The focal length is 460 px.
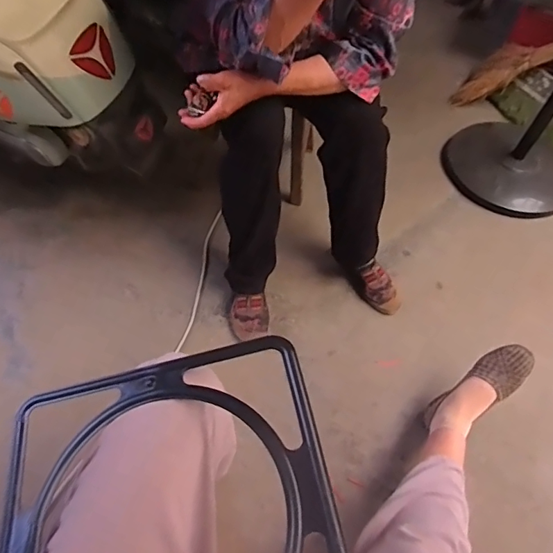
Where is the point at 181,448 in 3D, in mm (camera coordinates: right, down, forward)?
(-103, 184, 472)

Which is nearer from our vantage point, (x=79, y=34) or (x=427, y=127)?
(x=79, y=34)

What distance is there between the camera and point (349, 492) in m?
0.89

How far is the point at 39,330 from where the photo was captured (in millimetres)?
1071

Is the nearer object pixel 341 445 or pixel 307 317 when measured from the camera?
pixel 341 445

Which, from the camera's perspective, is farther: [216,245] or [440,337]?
[216,245]

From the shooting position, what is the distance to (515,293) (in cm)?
113.3

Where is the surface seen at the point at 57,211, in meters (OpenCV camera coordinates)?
(-0.627, -0.182, 1.278)

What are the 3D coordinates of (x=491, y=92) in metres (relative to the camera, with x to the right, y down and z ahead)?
(0.682, -0.584, 1.587)

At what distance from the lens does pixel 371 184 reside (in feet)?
3.23

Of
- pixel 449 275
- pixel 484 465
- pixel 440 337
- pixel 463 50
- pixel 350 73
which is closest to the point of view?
pixel 350 73

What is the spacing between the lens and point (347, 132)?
0.92m

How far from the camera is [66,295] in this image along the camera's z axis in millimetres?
1142

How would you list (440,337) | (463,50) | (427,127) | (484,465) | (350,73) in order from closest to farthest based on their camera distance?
(350,73), (484,465), (440,337), (427,127), (463,50)

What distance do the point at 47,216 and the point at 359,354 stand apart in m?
0.94

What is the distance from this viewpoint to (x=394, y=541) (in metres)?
0.61

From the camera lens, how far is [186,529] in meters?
0.45

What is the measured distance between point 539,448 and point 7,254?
1.35 m

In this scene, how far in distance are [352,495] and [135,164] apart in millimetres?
897

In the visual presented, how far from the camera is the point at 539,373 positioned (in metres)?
1.00

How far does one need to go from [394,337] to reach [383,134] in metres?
0.46

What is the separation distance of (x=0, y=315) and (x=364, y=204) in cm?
91.8

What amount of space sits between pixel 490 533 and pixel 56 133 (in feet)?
4.12
